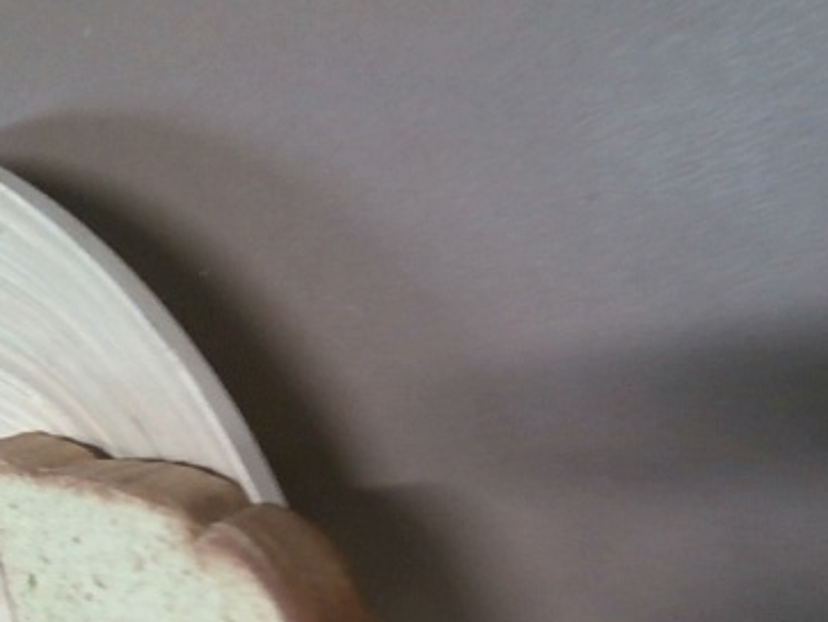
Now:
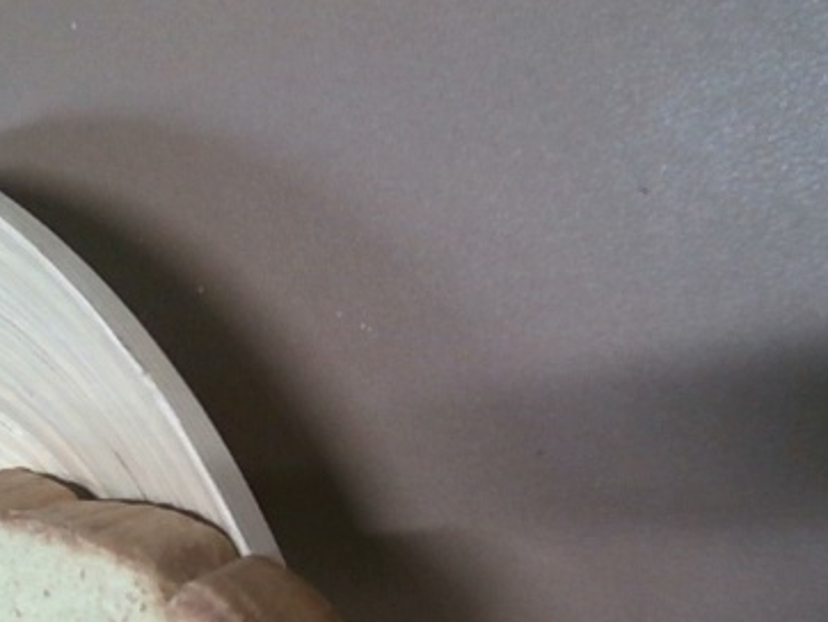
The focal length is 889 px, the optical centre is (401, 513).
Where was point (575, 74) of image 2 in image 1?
[536, 96]
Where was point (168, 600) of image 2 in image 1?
[196, 539]
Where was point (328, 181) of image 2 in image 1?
[321, 180]
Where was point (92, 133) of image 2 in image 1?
[104, 129]
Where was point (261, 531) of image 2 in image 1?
[270, 483]
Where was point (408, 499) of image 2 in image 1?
[391, 458]
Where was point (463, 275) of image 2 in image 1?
[439, 265]
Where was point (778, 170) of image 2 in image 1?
[702, 183]
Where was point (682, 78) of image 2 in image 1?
[625, 104]
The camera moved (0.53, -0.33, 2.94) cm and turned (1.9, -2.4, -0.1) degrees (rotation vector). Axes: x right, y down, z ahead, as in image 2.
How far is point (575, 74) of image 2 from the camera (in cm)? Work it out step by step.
In image 1: (536, 96)
Lens distortion: small
With the camera's turn undone = (536, 96) rotated by (-1.9, 2.4, 0.1) degrees = (573, 129)
Disparity in y = 129 - 74 = 55 px
Pixels from centre = 129 - 513 = -384 px
Depth = (focal length × move down - pixels from centre × move ahead) / disparity = (889 × (-0.33) - (-384) × 2.94) / 55 = (-293.37 - (-1128.96)) / 55 = 835.59 / 55 = 15.2 cm
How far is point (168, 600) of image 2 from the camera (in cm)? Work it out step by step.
In image 1: (196, 539)
Lens distortion: small
With the camera's turn undone = (196, 539) rotated by (-1.9, 2.4, 0.1) degrees = (235, 568)
Disparity in x = 235 - 168 = 67 px
Pixels from centre = 235 - 401 = -166 px
Depth = (focal length × move right - pixels from centre × move ahead) / disparity = (889 × 0.53 - (-166) × 2.94) / 67 = (471.17 - (-488.04)) / 67 = 959.21 / 67 = 14.3 cm
